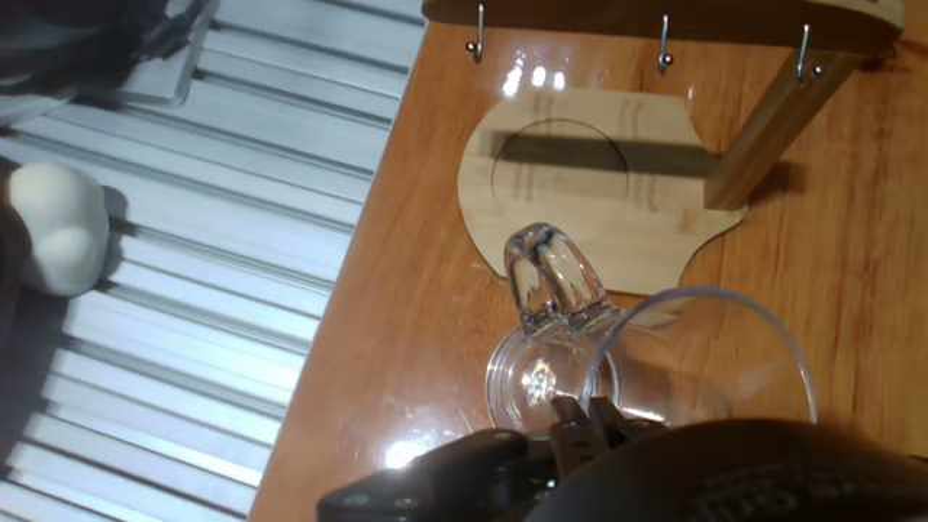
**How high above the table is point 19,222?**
0.07m

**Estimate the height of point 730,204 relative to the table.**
0.02m

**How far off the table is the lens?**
0.44m

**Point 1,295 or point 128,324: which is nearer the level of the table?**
Point 128,324

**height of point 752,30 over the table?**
0.20m

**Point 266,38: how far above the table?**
0.00m

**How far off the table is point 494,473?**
0.31m

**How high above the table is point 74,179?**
0.05m

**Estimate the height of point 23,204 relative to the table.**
0.07m

